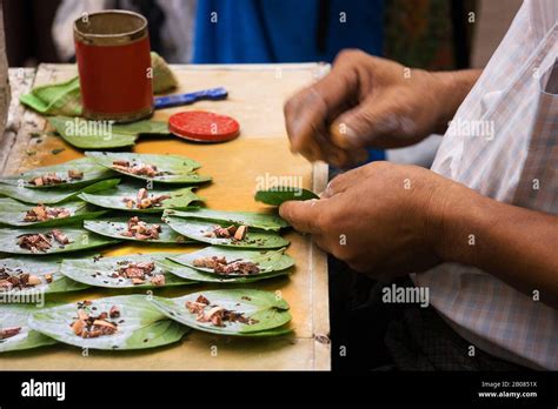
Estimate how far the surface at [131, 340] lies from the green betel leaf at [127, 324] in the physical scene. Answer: 0.02 metres
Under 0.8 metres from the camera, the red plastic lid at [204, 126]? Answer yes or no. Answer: no
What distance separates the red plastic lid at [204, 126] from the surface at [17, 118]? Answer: 0.19 metres
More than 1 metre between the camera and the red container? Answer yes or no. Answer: yes
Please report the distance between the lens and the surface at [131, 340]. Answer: 1.19 metres
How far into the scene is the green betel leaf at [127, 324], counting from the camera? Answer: 1.21 metres
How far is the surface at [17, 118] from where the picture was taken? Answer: 1.53 metres
